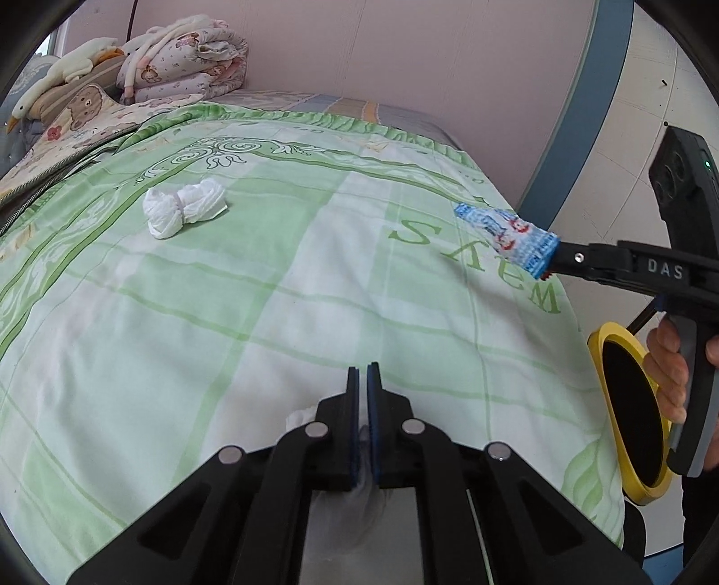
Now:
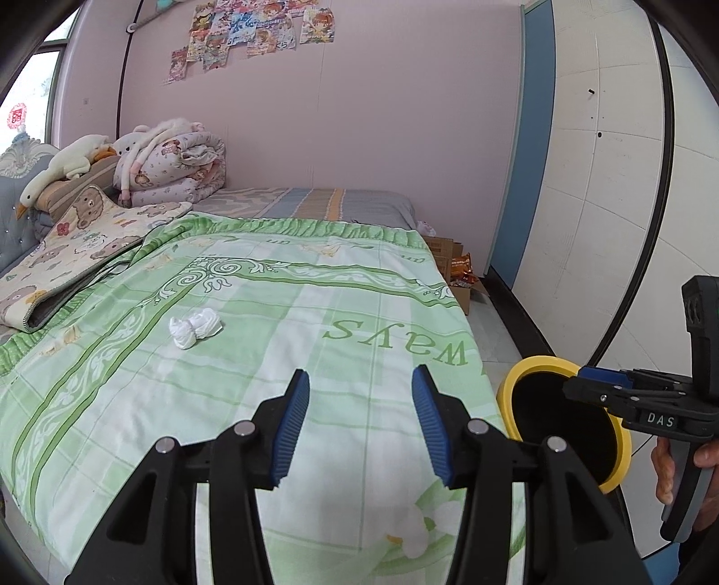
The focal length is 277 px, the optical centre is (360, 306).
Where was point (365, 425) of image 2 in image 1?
[483, 393]
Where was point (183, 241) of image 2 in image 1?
[188, 126]
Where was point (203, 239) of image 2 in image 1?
[213, 123]
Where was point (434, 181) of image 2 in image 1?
[476, 114]
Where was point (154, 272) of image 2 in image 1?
[145, 153]
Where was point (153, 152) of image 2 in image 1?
[166, 46]
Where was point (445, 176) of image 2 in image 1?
[489, 113]
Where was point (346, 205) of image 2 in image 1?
[383, 115]
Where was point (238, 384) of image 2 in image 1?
[247, 298]
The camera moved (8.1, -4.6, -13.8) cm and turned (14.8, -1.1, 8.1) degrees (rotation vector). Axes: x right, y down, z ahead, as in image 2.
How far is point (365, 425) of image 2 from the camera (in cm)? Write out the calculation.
Same point in image 1: (483, 393)
Lens distortion: too large to triangulate
Depth ≈ 27.2 cm
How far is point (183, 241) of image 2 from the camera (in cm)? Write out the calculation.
Same point in image 1: (188, 126)
Lens distortion: too large to triangulate
Depth ≈ 71.4 cm
